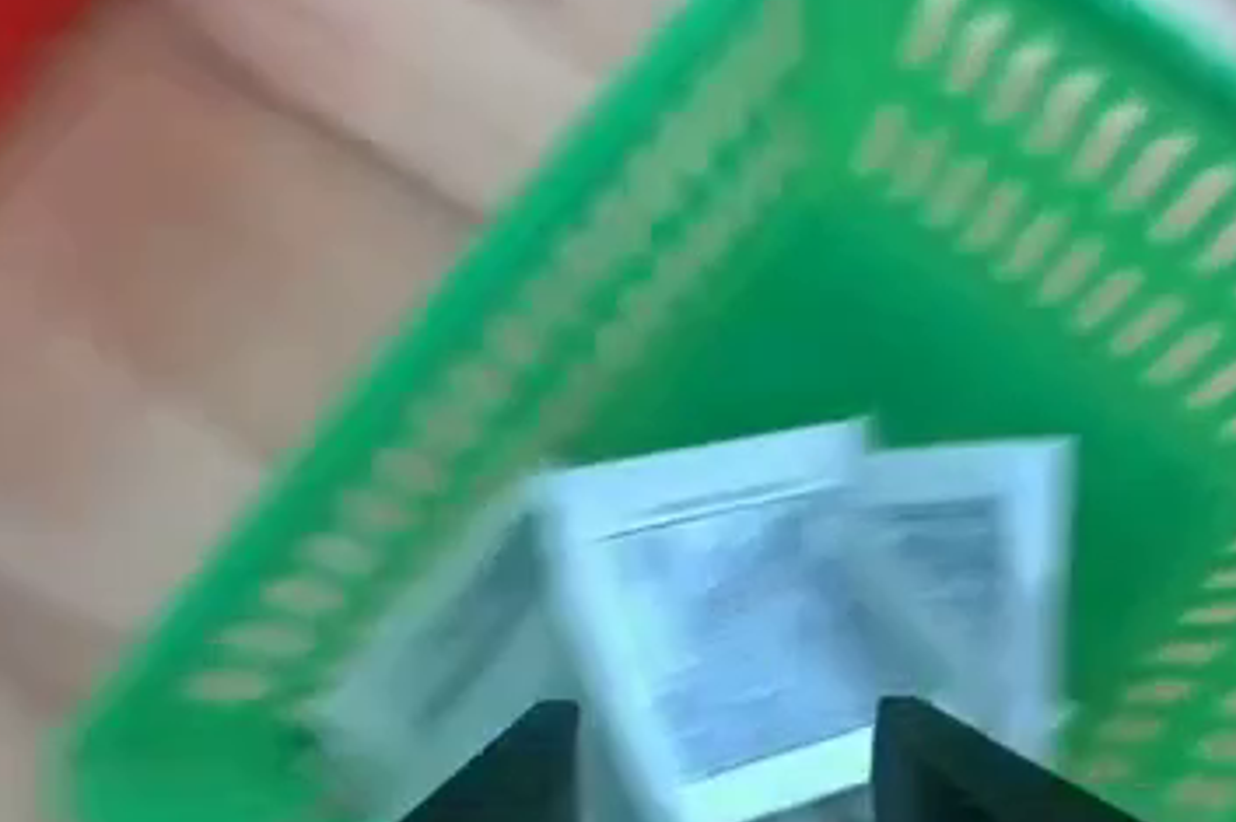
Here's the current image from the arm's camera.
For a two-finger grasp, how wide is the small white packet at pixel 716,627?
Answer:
It measures about 3.8 cm.
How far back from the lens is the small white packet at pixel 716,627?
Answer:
Roughly 15.2 cm from the viewpoint.
